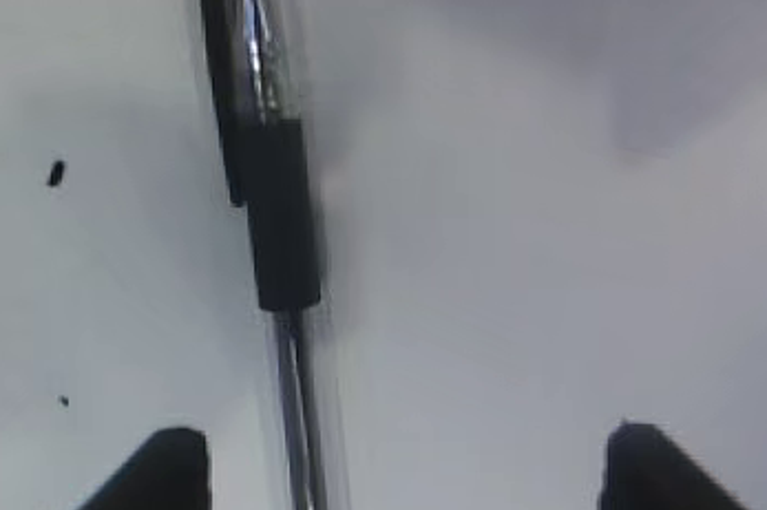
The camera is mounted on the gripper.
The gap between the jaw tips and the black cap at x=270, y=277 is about 5.8 cm.
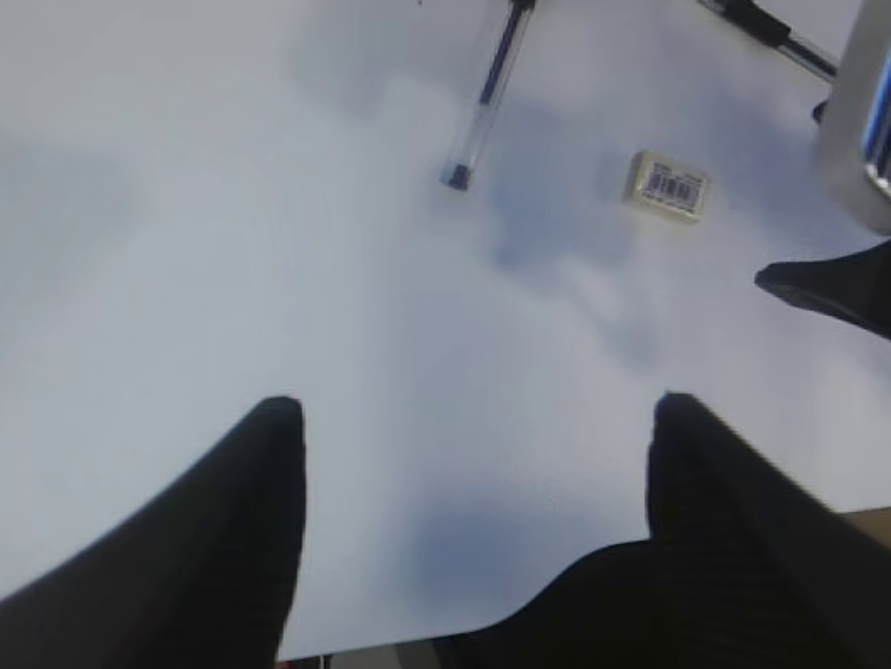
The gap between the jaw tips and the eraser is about 25.1 cm.
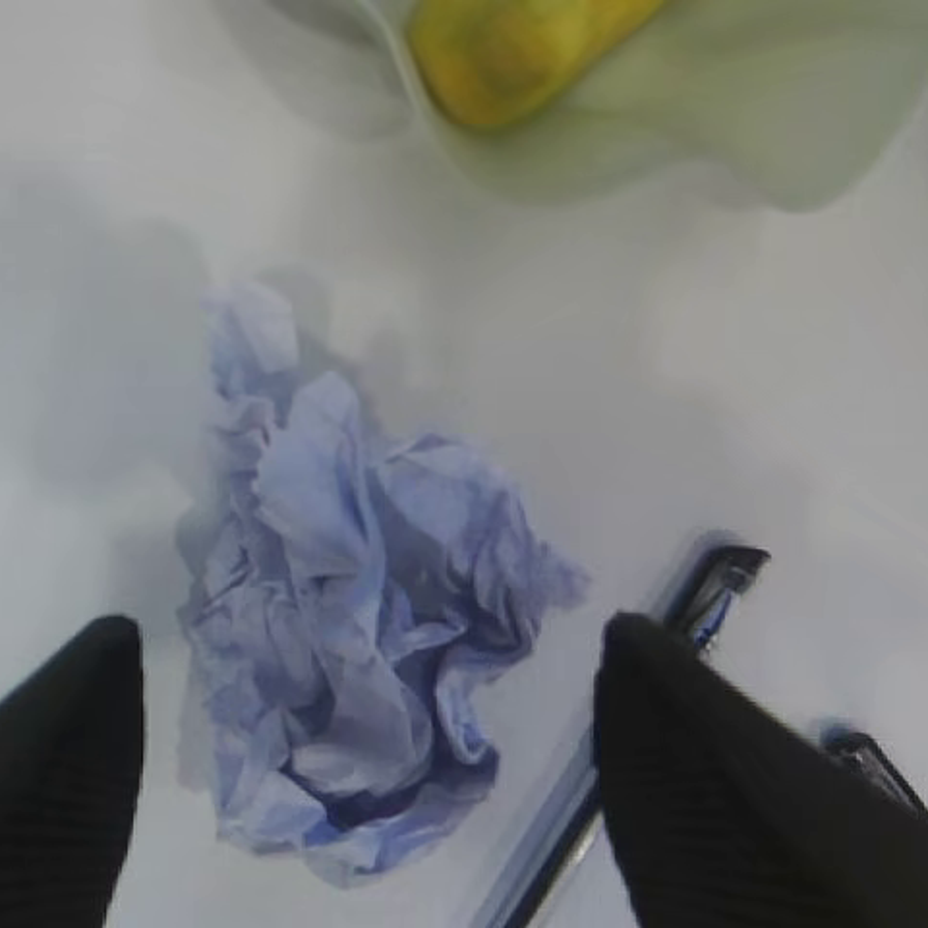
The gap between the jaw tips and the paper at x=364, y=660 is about 3.3 cm.
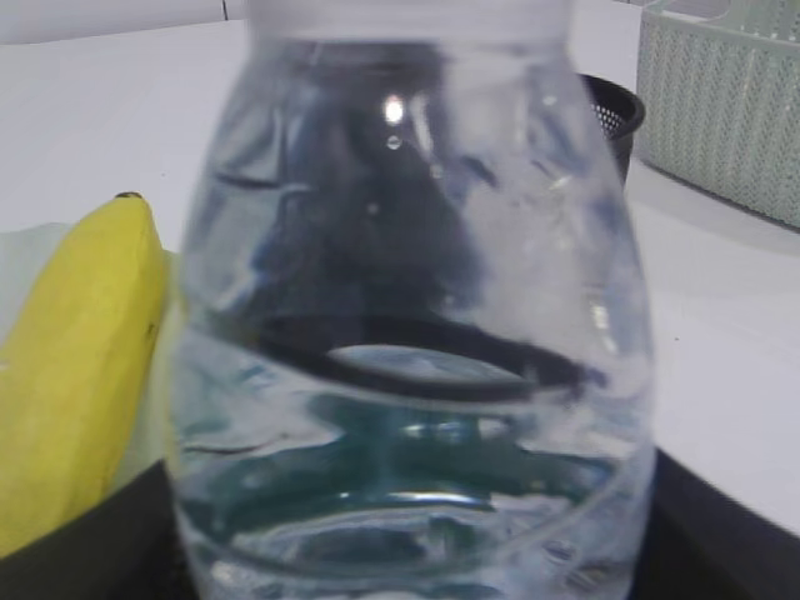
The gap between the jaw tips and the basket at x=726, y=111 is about 29.9 cm.
